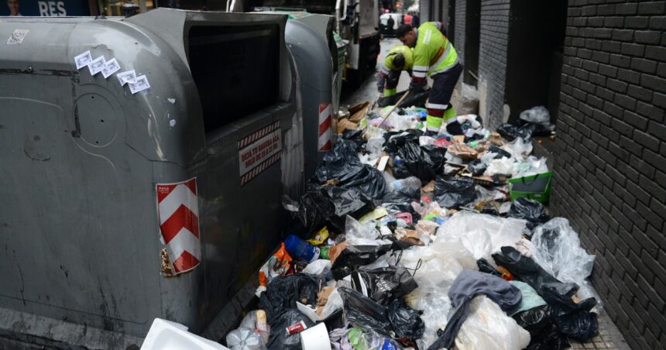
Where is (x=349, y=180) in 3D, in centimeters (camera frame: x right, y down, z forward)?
(15, 5, 461)

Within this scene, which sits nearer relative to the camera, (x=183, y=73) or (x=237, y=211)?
(x=183, y=73)

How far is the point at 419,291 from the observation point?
3.07 metres

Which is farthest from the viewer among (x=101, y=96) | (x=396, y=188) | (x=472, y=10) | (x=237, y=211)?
(x=472, y=10)

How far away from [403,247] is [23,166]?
231 cm

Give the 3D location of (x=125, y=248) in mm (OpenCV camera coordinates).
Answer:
(-936, 331, 2295)

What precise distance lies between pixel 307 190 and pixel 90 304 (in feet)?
6.81

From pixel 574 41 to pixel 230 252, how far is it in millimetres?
3006

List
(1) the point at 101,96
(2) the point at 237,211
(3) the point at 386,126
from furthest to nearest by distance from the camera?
(3) the point at 386,126, (2) the point at 237,211, (1) the point at 101,96

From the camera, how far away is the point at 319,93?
171 inches

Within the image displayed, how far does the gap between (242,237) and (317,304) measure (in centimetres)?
60

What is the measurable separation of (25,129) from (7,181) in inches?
12.1

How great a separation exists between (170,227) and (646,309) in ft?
8.15

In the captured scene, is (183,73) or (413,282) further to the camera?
(413,282)

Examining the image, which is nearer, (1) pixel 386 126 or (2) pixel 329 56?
(2) pixel 329 56

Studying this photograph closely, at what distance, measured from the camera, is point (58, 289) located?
98.0 inches

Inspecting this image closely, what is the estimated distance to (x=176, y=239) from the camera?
2248 millimetres

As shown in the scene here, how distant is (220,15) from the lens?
244 centimetres

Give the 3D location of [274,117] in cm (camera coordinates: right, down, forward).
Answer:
(-37, -36, 320)

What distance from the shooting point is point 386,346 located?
2.63 meters

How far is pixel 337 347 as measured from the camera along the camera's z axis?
106 inches

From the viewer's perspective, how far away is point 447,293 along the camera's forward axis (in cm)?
307

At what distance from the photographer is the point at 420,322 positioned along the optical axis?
285 centimetres
